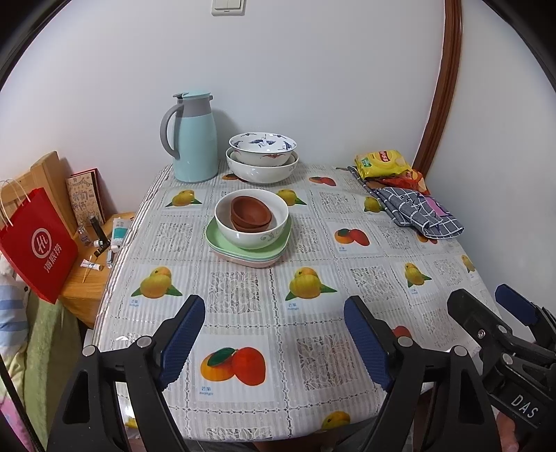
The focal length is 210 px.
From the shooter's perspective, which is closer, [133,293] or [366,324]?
[366,324]

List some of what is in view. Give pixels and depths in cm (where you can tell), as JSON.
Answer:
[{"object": "teal thermos jug", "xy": [193, 139], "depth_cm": 44.7}, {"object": "blue-patterned bowl", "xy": [262, 148]}, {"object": "larger white bowl", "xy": [261, 172], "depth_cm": 47.8}, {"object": "checked grey cloth", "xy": [420, 212]}, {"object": "red paper bag", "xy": [38, 243]}, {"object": "wooden side table", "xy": [83, 292]}]

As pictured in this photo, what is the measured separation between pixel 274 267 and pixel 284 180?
30.1 cm

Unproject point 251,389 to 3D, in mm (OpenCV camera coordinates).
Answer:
(-29, 180, 215)

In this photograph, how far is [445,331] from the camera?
27.7 centimetres

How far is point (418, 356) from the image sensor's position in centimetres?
6.4

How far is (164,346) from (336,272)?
330 millimetres

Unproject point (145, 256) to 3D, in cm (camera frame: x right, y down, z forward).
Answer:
(-23.3, 2.6, 33.4)

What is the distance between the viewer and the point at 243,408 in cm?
19.6

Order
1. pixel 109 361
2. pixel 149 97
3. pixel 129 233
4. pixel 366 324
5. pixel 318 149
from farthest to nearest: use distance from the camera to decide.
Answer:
pixel 318 149, pixel 149 97, pixel 129 233, pixel 366 324, pixel 109 361

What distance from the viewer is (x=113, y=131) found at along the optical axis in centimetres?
47.0

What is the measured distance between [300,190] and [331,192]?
84 mm

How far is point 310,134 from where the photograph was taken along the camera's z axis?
61.9cm

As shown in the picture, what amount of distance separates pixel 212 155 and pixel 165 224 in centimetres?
22.8

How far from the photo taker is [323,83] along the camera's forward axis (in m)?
0.500

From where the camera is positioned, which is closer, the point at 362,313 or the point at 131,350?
the point at 131,350

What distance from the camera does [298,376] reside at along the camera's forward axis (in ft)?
0.763

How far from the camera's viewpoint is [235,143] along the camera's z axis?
53.2cm
